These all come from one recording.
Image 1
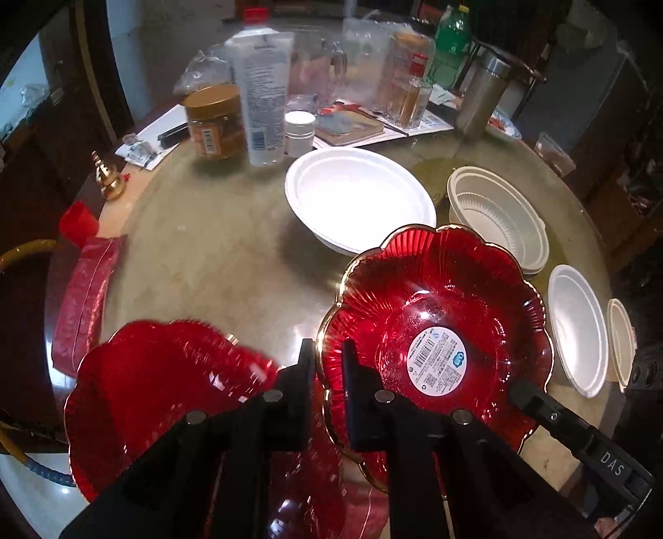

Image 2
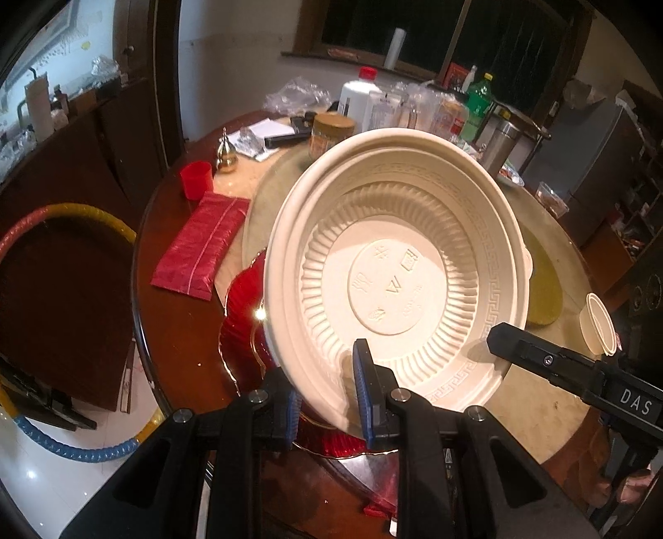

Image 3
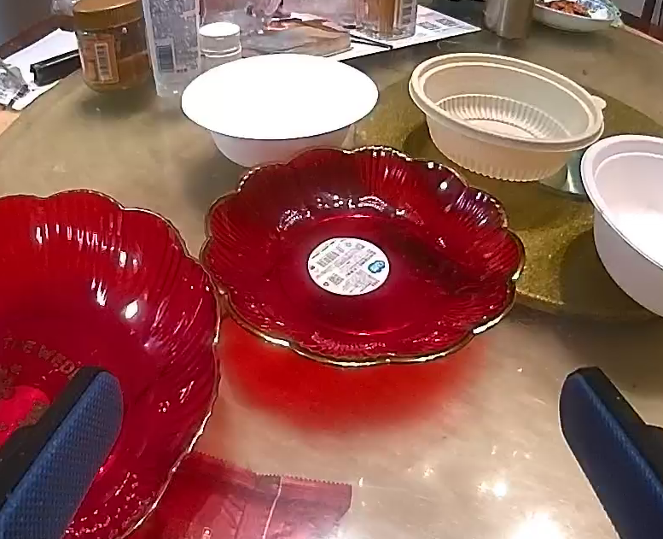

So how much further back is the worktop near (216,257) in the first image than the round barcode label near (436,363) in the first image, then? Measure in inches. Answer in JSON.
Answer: {"estimate_in": 3.9}
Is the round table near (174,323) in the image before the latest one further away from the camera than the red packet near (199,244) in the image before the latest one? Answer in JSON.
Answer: {"estimate": false}
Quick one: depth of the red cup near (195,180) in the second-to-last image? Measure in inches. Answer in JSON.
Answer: {"estimate_in": 13.0}
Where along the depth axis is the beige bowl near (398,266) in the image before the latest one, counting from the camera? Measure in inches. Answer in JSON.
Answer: {"estimate_in": 5.5}
